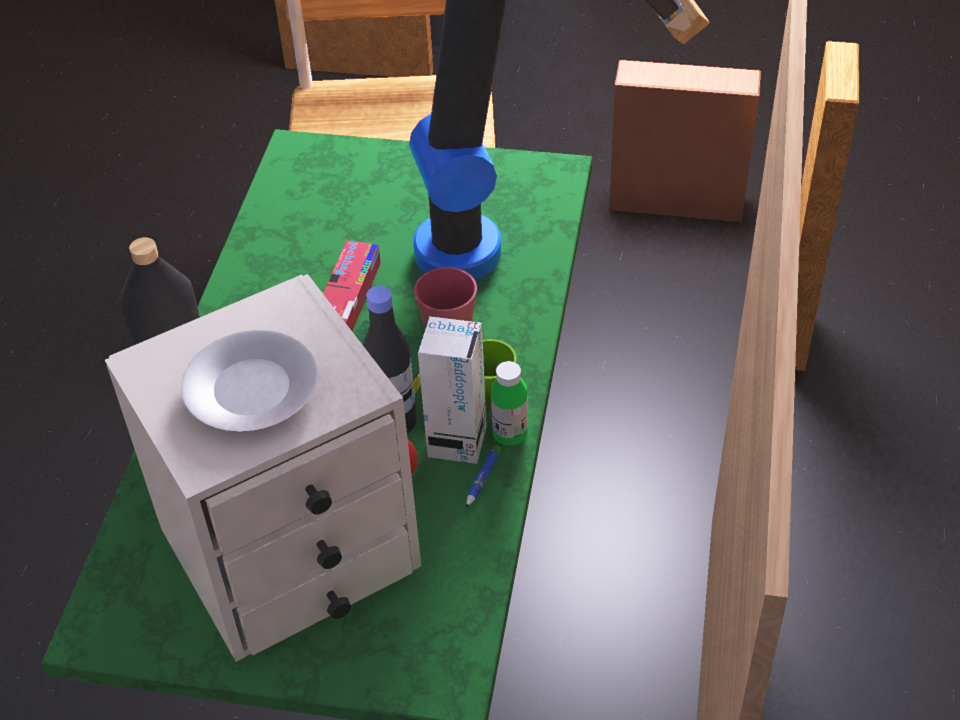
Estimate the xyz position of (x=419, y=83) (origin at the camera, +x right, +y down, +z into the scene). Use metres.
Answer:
(-0.134, -0.613, 3.119)

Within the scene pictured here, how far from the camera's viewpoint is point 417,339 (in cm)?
190.5

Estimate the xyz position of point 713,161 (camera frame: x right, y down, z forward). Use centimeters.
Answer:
(55.3, -47.0, 333.3)

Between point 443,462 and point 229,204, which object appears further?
point 229,204

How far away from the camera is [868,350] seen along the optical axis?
3154 mm

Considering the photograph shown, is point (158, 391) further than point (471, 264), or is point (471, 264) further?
point (471, 264)

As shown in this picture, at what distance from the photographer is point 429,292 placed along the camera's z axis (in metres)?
1.928

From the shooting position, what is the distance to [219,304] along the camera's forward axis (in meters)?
2.009

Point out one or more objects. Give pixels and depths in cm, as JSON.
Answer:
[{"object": "cup", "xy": [446, 294], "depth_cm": 194.2}, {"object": "marker", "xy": [483, 474], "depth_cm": 176.9}]

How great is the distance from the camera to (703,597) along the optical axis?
2.726m

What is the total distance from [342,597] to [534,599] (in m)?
1.195

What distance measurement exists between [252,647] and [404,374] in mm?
385

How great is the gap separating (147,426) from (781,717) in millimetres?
1525

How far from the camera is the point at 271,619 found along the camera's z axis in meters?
1.574

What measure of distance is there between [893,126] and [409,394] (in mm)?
2332

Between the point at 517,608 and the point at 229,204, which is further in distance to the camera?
the point at 229,204

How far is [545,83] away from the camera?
387.1 cm

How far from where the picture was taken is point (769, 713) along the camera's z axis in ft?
8.377
